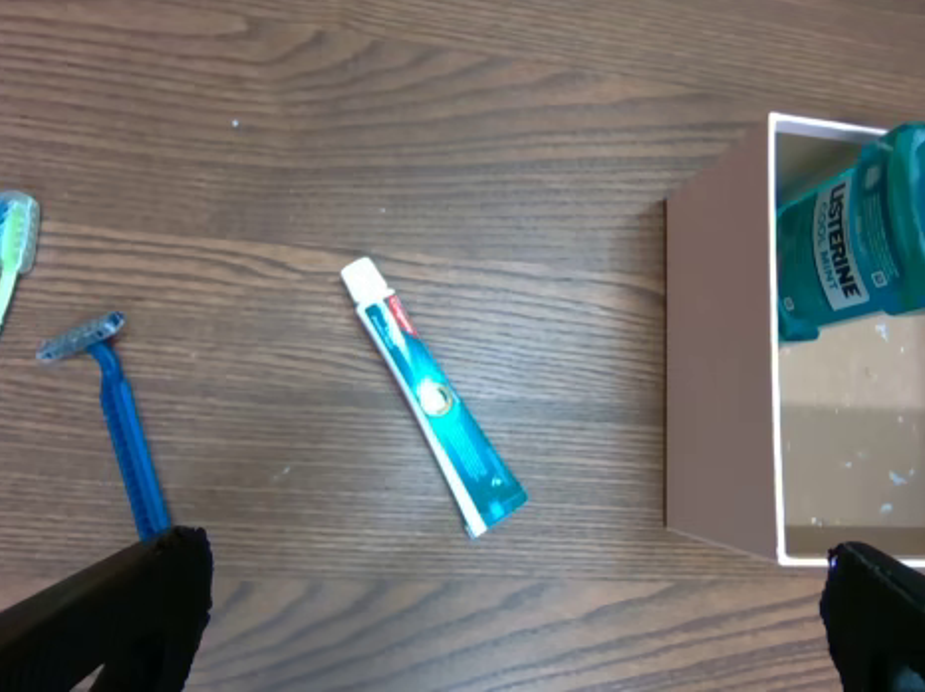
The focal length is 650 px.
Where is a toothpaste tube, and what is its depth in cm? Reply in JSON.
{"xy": [487, 490], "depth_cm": 31.4}
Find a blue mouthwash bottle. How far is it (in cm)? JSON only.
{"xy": [890, 232], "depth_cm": 25.0}
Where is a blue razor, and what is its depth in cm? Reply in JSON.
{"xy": [90, 336], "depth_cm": 28.1}
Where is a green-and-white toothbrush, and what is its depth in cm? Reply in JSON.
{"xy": [2, 223], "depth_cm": 28.3}
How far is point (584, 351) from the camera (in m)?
0.34
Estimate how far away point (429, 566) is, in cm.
31.2
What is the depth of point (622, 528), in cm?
33.4
